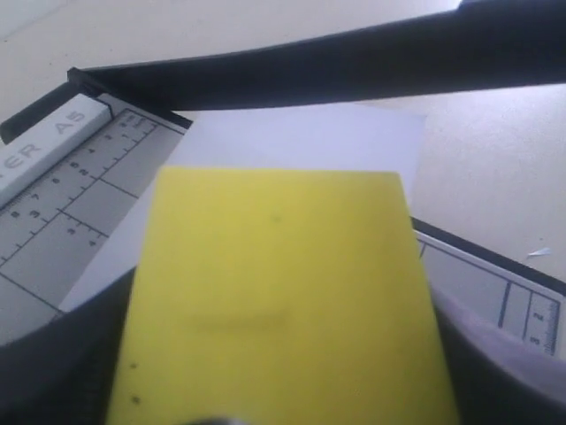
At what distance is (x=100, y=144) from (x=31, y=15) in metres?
0.203

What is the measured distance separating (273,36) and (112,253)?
22.8 cm

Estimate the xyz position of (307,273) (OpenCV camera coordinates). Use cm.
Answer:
(0.5, 1.6, 8.9)

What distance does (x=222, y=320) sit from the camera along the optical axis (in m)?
0.081

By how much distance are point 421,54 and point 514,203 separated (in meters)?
0.141

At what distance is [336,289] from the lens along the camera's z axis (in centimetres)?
8.7

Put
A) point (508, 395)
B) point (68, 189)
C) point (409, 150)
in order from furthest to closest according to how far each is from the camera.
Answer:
point (409, 150) → point (68, 189) → point (508, 395)

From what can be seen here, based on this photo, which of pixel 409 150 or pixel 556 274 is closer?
pixel 556 274

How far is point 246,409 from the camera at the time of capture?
72mm

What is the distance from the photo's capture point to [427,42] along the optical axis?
12.7 cm

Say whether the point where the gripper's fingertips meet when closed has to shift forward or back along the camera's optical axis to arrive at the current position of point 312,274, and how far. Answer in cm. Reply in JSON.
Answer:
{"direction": "back", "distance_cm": 3.0}

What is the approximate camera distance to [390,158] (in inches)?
9.68

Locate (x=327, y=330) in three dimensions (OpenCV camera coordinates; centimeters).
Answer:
(0.8, 2.5, 7.9)

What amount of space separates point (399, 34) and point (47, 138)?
0.488 ft

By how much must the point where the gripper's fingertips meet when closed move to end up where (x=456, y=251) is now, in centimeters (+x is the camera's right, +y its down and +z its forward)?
(6.7, -0.9, 5.2)

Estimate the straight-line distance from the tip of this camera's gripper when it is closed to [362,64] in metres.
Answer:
0.082

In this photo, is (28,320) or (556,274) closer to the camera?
(28,320)

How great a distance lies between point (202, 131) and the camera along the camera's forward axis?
21.3 cm

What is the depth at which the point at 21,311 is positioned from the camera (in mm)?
147

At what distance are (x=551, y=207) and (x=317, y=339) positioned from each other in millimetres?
207

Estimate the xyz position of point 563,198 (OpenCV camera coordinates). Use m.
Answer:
(0.152, 0.003, 0.237)

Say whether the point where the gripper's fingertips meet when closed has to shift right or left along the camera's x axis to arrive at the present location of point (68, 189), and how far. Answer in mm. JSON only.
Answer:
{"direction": "left", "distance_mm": 89}

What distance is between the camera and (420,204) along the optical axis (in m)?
0.231

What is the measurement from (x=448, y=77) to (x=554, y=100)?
210 mm

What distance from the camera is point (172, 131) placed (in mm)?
208

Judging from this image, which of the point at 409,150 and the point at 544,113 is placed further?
the point at 544,113

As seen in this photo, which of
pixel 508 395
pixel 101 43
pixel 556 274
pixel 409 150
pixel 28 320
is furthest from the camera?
pixel 101 43
